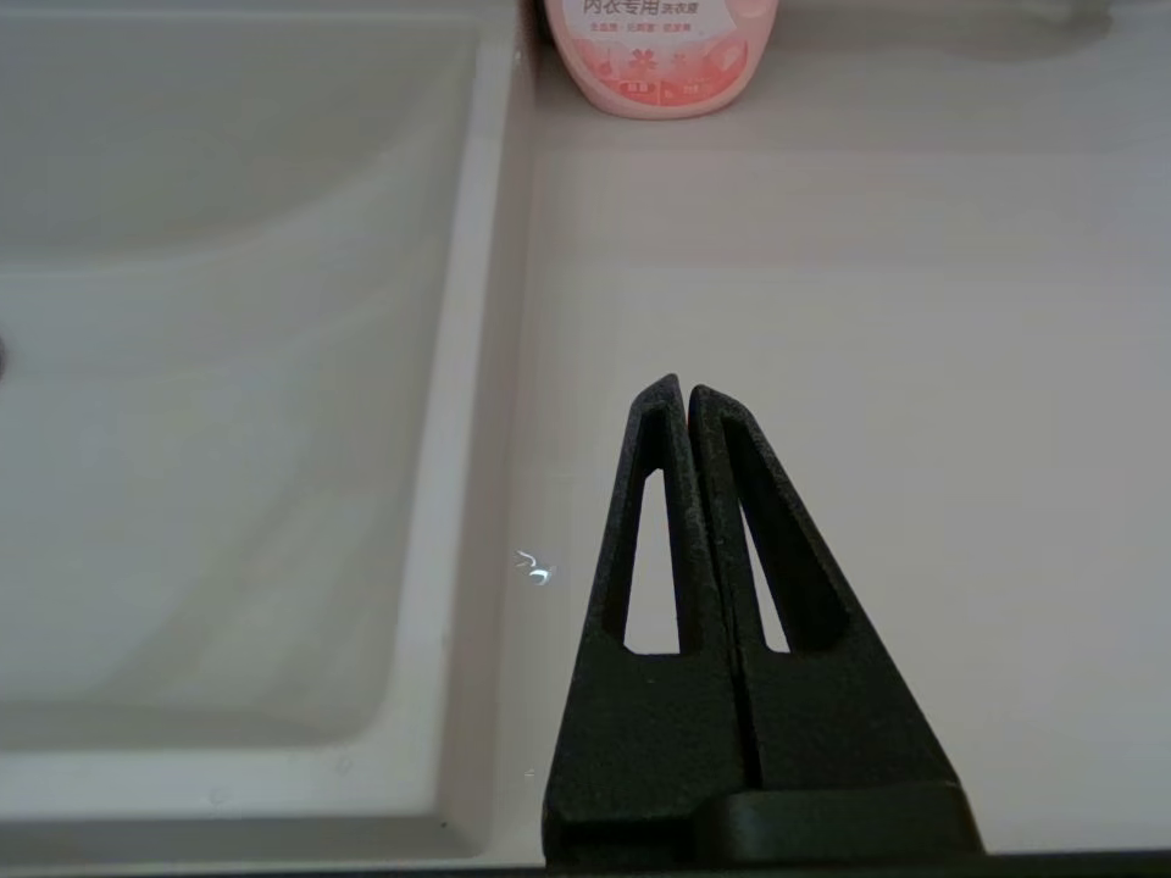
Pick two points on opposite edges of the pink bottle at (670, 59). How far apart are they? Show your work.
Real size ~ 9.3 cm
Edges: (564, 59), (759, 59)
Size in the image = 759 - 564 = 195 px
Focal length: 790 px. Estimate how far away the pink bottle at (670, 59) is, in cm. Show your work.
Depth = focal length * real size / size in the image = 790 * 9.3 / 195 = 37.7 cm
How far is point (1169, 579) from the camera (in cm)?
27.5
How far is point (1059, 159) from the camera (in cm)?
38.4
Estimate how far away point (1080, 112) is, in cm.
40.1
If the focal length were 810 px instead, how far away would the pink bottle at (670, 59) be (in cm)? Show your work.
Depth = focal length * real size / size in the image = 810 * 9.3 / 195 = 38.6 cm
